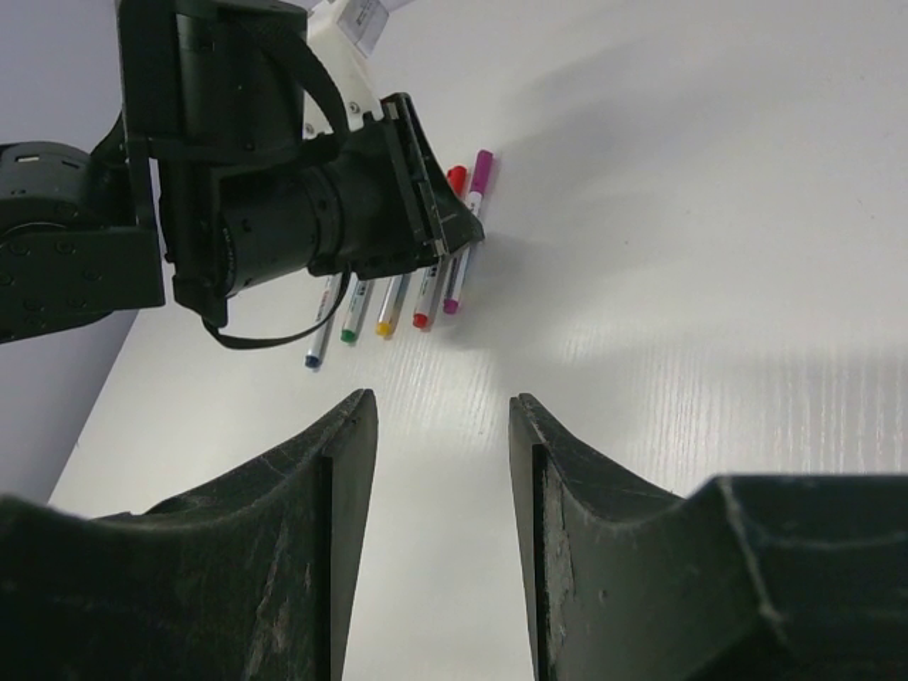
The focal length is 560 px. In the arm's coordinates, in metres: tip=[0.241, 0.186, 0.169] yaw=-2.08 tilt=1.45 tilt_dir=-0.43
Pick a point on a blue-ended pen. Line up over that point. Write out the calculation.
Blue-ended pen: pixel (318, 346)
Spot straight below the gripper: (652, 517)
Gap right in the image: about -0.244 m
Gap up in the image: about 0.168 m
Image right, in the arm's axes = (cos(yaw), sin(yaw)) = (cos(-2.08), sin(-2.08)) = (-0.487, -0.873)
Image up, in the arm's axes = (-sin(yaw), cos(yaw)) = (0.873, -0.487)
Move = gap right * image right + gap up * image up = -0.244 * (-0.487, -0.873) + 0.168 * (0.873, -0.487) = (0.265, 0.131) m
Target = tip + move = (0.241, 0.186) + (0.265, 0.131) = (0.506, 0.317) m
Length of the move = sqrt(0.265^2 + 0.131^2) = 0.296 m
Lined up before the move (within 0.02 m)? 0.296 >= 0.02, so no
